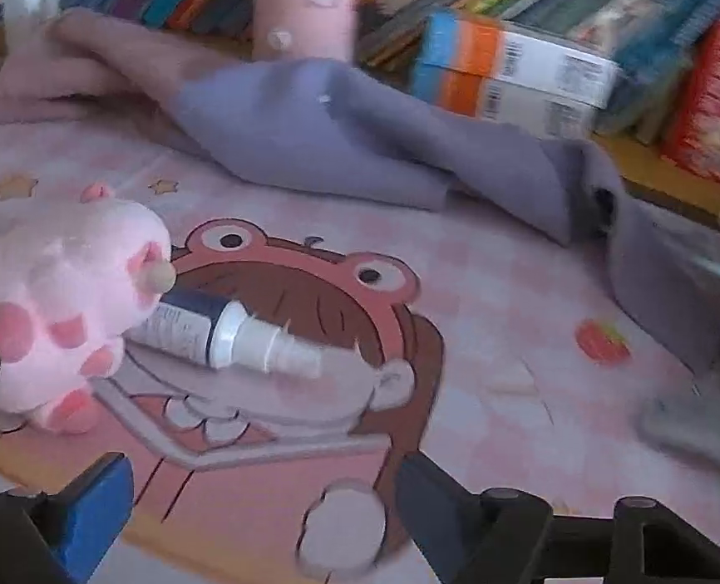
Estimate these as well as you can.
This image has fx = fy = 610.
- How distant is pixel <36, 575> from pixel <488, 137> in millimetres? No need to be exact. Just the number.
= 406
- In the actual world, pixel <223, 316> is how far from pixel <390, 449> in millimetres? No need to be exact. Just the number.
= 95
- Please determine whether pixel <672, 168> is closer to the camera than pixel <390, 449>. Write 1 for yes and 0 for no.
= 0
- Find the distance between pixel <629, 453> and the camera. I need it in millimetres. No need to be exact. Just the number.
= 287
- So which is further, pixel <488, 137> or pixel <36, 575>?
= pixel <488, 137>
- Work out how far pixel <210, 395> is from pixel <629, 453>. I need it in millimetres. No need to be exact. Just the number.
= 210
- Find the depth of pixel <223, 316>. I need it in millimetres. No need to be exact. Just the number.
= 272
